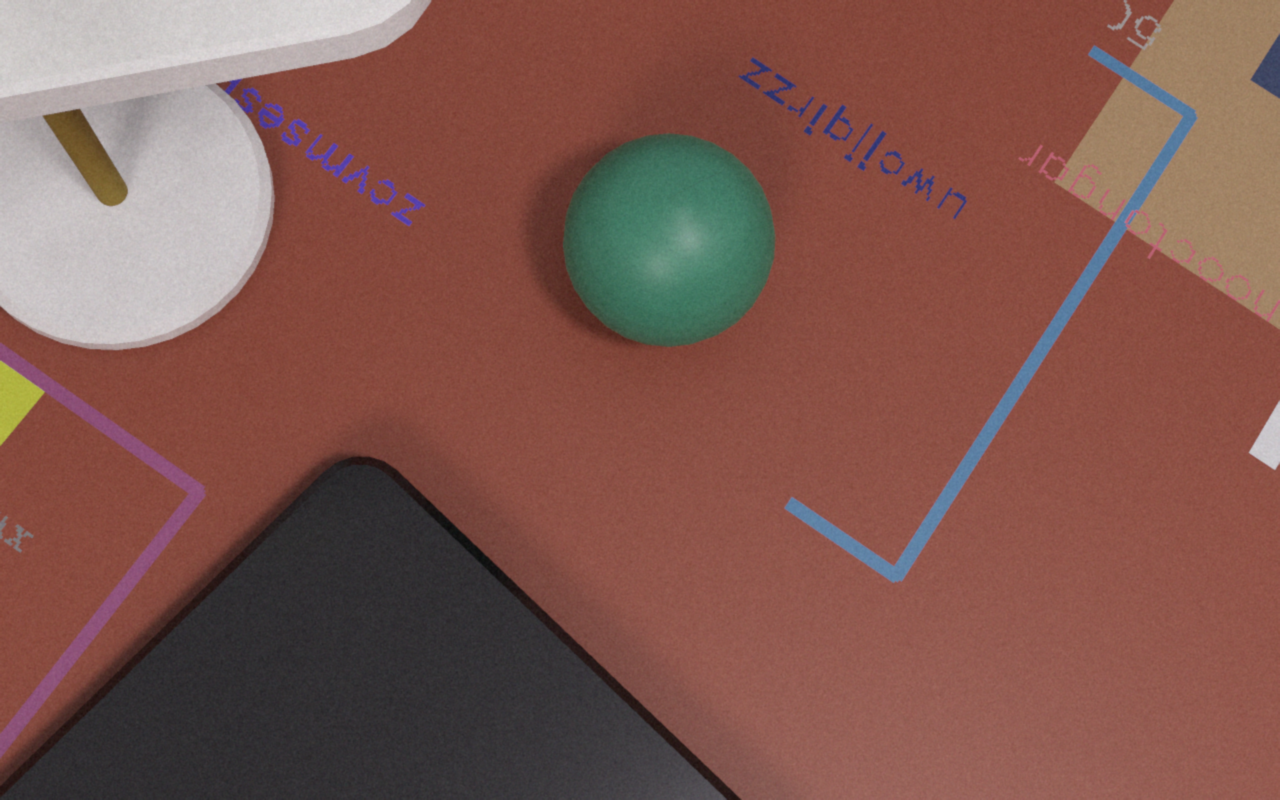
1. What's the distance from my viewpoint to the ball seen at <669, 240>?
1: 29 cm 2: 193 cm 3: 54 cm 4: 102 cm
1
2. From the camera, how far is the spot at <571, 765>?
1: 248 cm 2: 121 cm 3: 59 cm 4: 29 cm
4
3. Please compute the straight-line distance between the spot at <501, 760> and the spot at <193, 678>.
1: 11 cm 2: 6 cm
2
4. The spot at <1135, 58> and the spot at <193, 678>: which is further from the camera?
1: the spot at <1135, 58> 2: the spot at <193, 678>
1
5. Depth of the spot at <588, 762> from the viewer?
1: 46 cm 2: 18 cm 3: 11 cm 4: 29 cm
4
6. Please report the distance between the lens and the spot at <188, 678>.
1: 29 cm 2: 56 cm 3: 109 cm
1
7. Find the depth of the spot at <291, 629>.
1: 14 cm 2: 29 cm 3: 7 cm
2
